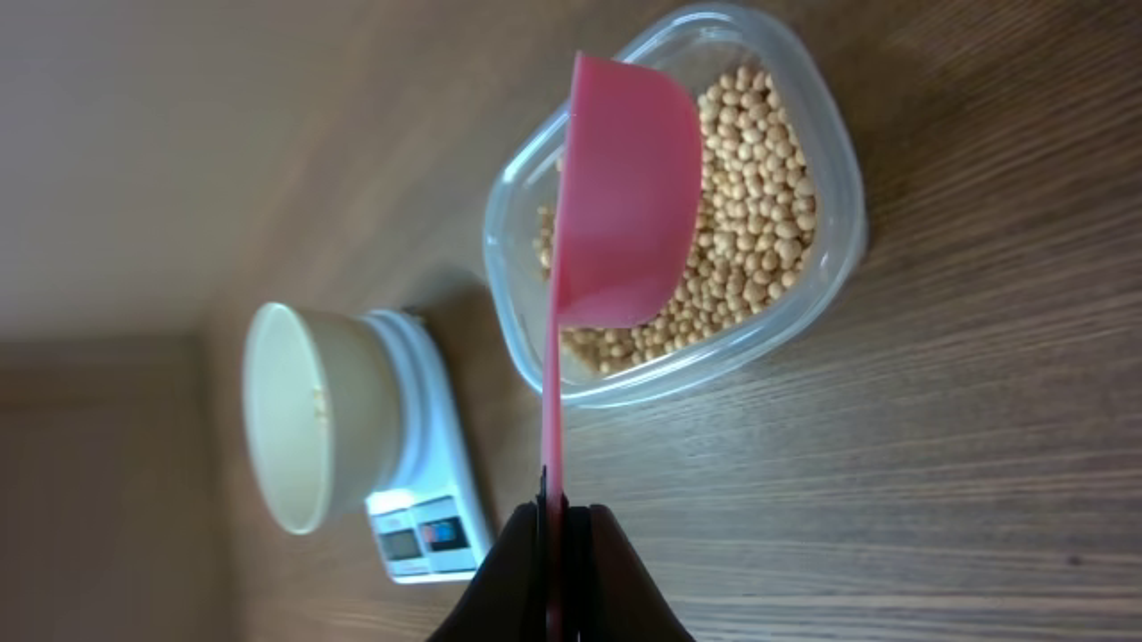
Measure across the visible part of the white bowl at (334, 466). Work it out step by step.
True size ≈ 13.4 cm
Opposite edges: (312, 313), (333, 516)
Size in the image = √((333 - 312)² + (516 - 313)²) = 204 px
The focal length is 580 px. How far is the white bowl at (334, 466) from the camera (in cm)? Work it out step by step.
Depth = focal length · true size / size in the image = 580 · 13.4 / 204 = 38.1 cm
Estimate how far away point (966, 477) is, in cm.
20.1
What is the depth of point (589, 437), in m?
0.336
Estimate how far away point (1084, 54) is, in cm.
17.3
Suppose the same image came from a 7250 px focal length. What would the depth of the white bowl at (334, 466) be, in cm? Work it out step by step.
Depth = focal length · true size / size in the image = 7250 · 13.4 / 204 = 476.2 cm
